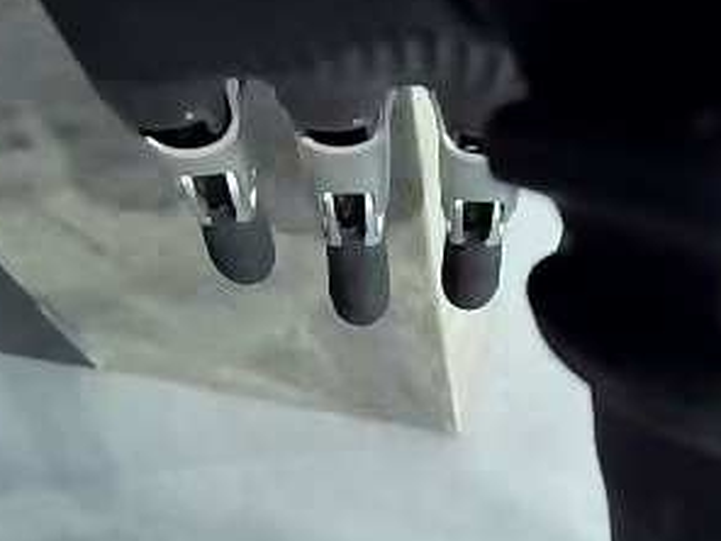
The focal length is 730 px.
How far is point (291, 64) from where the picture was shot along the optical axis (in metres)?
0.081

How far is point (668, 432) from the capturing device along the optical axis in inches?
2.28

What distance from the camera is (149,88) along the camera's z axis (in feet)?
0.317

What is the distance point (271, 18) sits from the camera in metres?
0.076

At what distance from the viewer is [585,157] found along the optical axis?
58 mm

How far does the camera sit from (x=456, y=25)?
0.216 feet

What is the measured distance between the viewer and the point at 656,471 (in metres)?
0.061

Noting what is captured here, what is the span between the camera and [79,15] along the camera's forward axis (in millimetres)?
86

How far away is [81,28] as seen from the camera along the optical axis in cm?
8.8

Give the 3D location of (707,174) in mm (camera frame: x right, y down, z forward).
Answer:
(24, -7, 50)

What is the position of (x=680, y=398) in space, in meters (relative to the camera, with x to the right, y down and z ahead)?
(0.025, 0.010, 0.055)

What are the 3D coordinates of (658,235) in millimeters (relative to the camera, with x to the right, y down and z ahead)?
(23, -3, 55)
